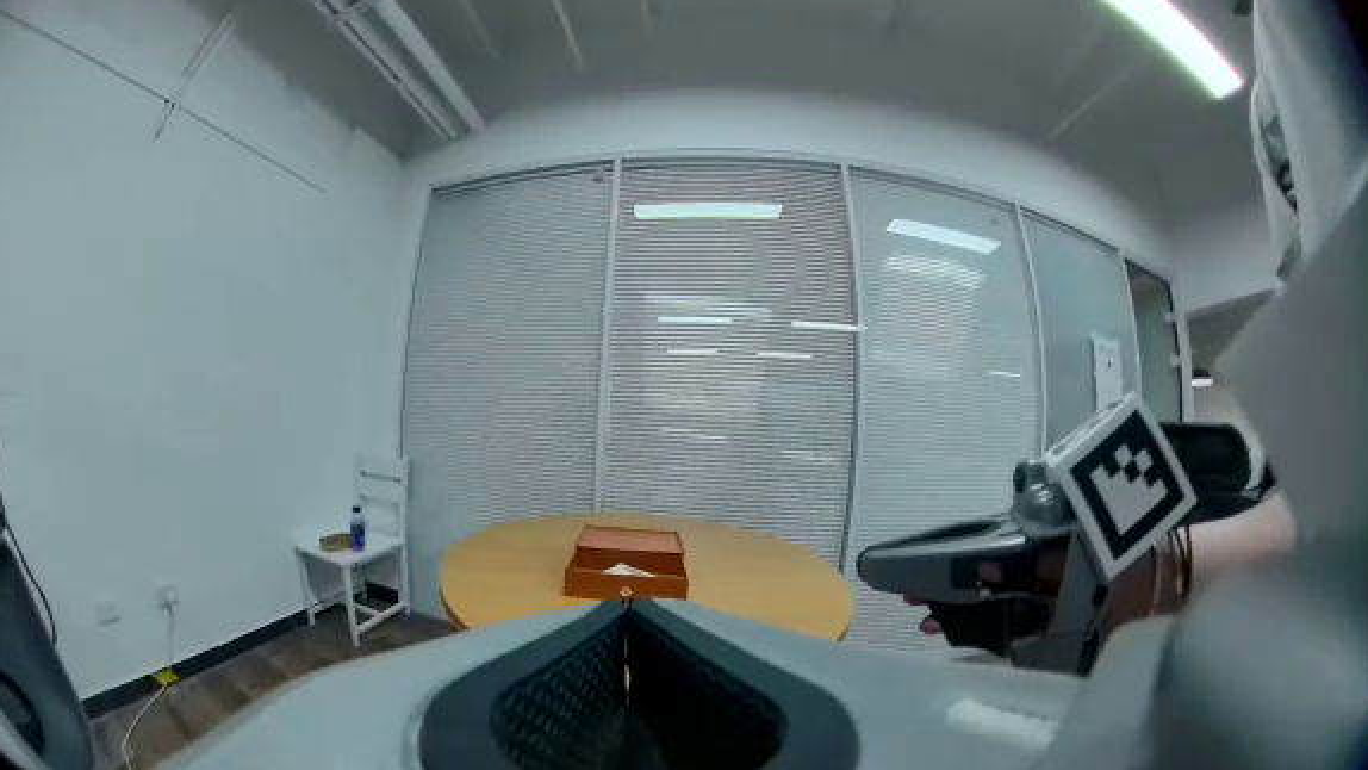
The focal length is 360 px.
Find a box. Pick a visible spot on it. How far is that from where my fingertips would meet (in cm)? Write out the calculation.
Where the fingertips would meet: pixel (660, 590), depth ≈ 11.0 cm
Box: pixel (616, 563), depth ≈ 79.2 cm
Ahead = object depth - fingertip depth = 79.2 - 11.0 = 68.2 cm
Right of the fingertips ≈ -5.3 cm
Down from the fingertips ≈ 26.6 cm
Straight-line distance = √(ahead² + right² + down²) = √(68.2² + (-5.3)² + 26.6²) = 73.4 cm
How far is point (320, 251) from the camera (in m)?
1.350
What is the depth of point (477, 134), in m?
1.710
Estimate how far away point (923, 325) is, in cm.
137.2
